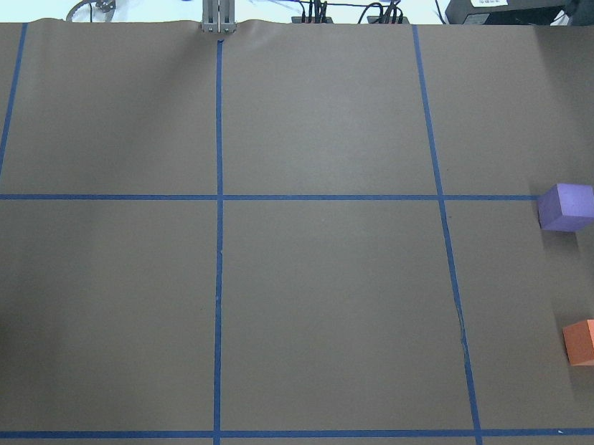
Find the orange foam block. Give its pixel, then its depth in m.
(589, 343), 0.767 m
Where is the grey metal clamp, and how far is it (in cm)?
(107, 7), 117.4 cm
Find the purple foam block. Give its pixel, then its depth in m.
(571, 208), 0.832 m
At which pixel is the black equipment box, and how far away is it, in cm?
(548, 13), 115.7 cm
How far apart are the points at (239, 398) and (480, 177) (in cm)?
59.6
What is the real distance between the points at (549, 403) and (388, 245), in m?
0.348
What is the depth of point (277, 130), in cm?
95.5
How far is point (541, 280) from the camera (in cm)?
85.3
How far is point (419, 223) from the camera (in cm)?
89.0
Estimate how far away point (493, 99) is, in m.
0.983
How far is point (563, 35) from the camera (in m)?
1.041
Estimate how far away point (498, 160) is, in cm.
93.5
